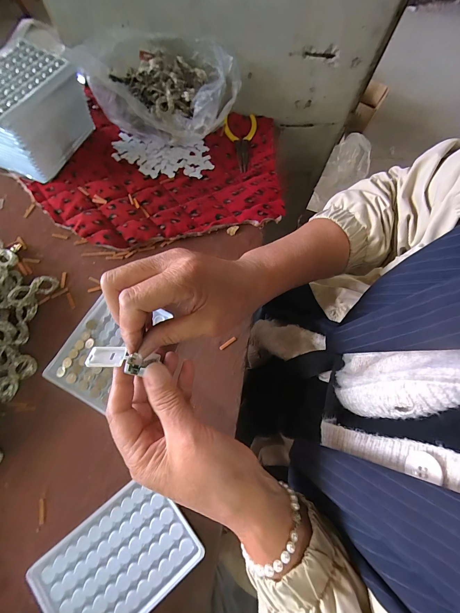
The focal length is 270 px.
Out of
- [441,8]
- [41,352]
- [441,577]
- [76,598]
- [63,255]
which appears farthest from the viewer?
[441,8]

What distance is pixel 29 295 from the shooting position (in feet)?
1.029

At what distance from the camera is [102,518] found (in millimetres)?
256

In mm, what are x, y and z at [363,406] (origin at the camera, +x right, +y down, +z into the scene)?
(111, 83, 223)

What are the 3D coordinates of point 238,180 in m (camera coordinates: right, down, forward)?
(0.012, -0.186, 0.395)

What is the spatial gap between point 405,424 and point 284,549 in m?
0.125

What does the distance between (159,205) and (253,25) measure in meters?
0.244

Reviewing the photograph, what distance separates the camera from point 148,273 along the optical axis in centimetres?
19.6

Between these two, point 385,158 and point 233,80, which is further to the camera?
point 385,158

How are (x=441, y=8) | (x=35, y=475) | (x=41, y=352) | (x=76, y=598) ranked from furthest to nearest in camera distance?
1. (x=441, y=8)
2. (x=41, y=352)
3. (x=35, y=475)
4. (x=76, y=598)

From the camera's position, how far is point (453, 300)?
0.168 metres

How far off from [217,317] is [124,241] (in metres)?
0.210

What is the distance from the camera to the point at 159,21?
0.334m

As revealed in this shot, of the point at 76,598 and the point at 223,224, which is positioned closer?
the point at 76,598

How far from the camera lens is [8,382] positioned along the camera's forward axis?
0.965 feet

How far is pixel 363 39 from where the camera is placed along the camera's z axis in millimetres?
334

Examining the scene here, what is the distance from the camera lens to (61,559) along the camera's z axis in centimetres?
24.3

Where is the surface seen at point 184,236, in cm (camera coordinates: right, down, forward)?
(-6.2, -9.5, 36.4)

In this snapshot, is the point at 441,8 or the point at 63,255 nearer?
the point at 63,255

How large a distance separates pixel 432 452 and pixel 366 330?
9.1cm

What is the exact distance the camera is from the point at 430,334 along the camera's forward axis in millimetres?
176

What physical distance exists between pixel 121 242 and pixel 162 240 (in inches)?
2.06

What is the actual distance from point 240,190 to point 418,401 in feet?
1.082
